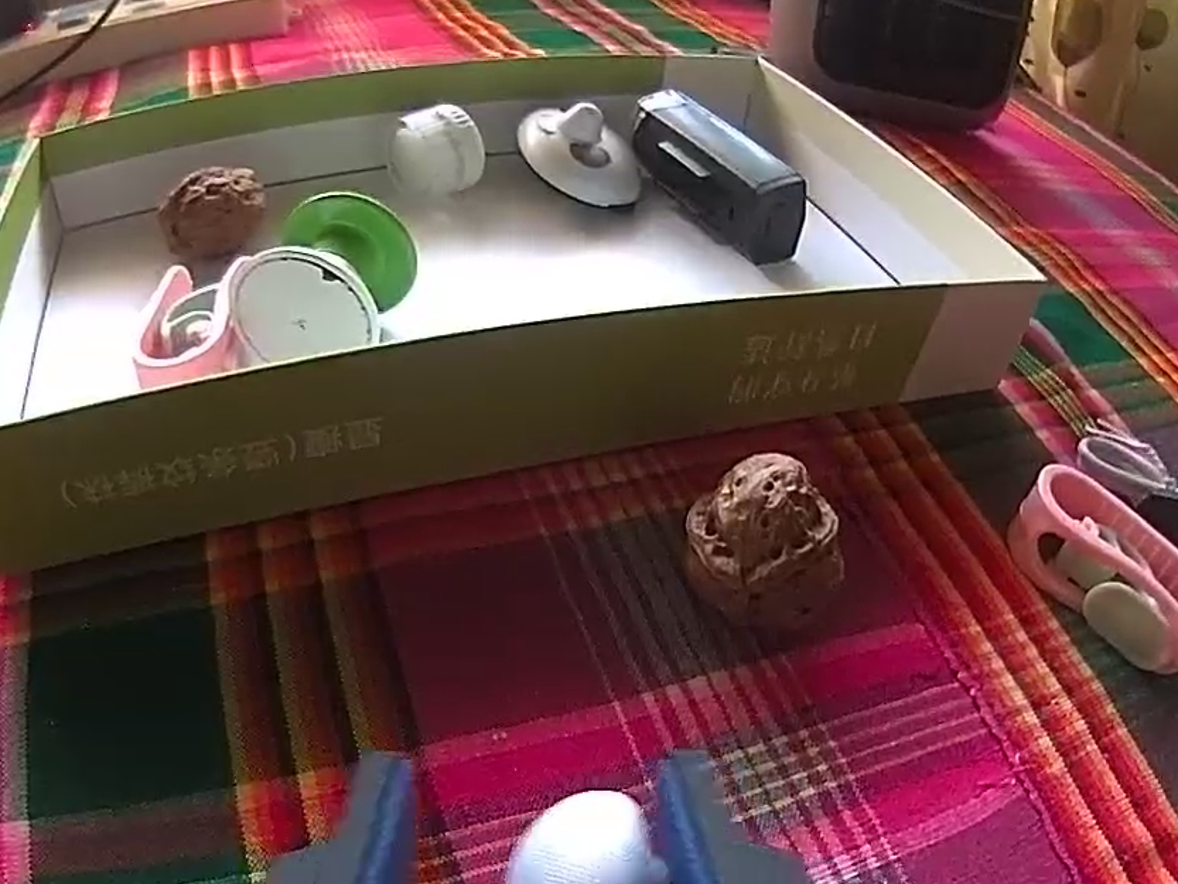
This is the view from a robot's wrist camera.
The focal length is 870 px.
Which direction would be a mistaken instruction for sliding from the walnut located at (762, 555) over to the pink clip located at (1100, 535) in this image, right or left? left
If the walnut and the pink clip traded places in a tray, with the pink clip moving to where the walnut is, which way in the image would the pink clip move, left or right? left
